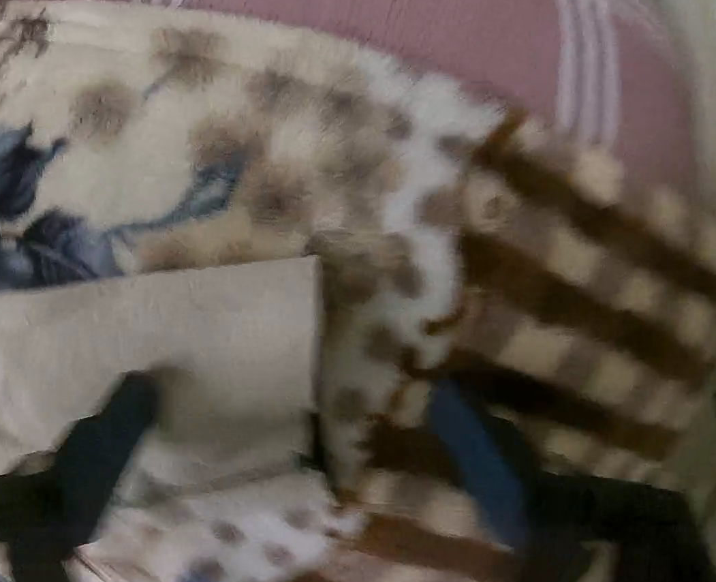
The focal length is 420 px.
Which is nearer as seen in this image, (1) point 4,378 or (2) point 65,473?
(2) point 65,473

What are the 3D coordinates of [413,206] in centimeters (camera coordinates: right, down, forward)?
(1.5, -2.2, 11.1)

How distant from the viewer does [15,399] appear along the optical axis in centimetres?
10.5

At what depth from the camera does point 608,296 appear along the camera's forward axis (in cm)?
11.2

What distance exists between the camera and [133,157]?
0.347ft

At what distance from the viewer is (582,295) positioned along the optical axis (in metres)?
0.11

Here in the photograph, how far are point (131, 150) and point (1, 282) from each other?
0.07 m

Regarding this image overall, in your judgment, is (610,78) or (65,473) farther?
(610,78)

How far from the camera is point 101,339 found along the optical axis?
10.7 cm

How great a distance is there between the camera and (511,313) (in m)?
0.11

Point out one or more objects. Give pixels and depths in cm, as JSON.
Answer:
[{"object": "blanket", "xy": [161, 157], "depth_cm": 10.7}]

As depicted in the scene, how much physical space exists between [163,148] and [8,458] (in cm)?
12.2

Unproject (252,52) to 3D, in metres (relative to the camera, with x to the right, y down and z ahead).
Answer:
(-0.029, -0.070, 0.107)

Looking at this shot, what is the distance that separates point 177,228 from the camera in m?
0.11

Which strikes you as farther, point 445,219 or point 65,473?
point 445,219

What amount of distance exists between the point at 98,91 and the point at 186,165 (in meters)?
0.04

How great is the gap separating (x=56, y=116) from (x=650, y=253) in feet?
0.65

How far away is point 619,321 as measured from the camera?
0.368ft
